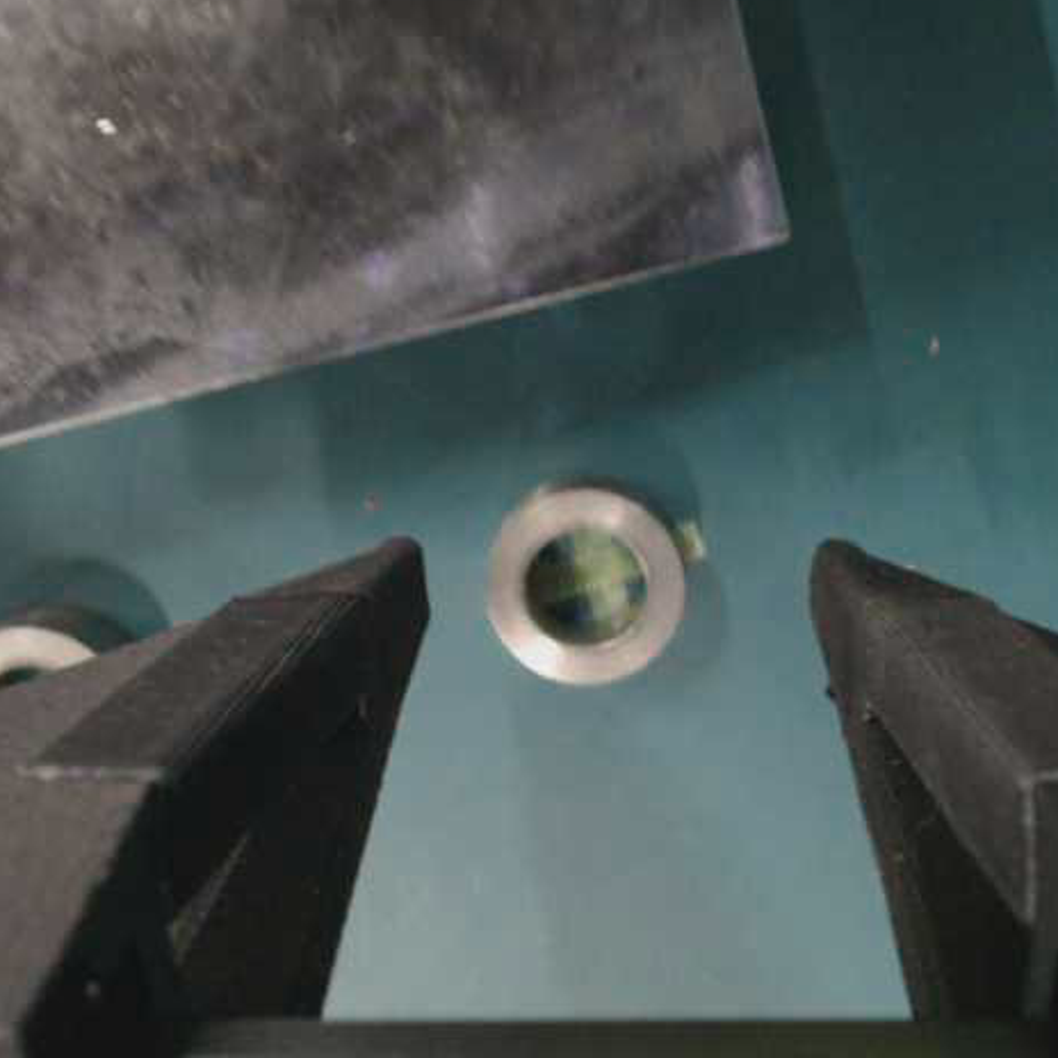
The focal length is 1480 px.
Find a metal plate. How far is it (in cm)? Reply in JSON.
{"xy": [204, 174], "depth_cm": 15.8}
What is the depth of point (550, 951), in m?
0.205
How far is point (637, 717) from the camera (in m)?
0.198
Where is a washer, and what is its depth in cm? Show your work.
Location: (559, 511)
Opposite edges: (587, 484), (587, 685)
Apparent size = 685 - 484 = 201 px
Actual size: about 2.6 cm
Distance = focal length * actual size / apparent size = 1480 * 2.6 / 201 = 19.1 cm
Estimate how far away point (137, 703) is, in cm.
10.4
